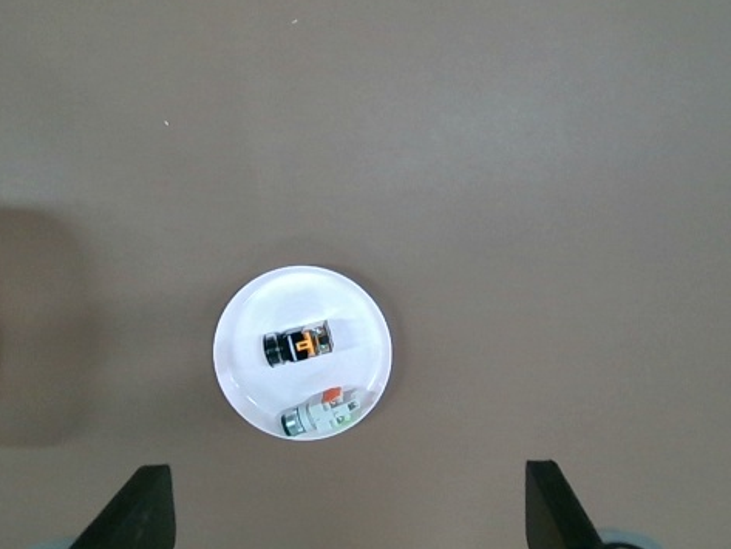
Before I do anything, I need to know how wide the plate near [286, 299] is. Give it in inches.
7.2in.
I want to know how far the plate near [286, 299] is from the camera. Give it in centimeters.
62.5cm.
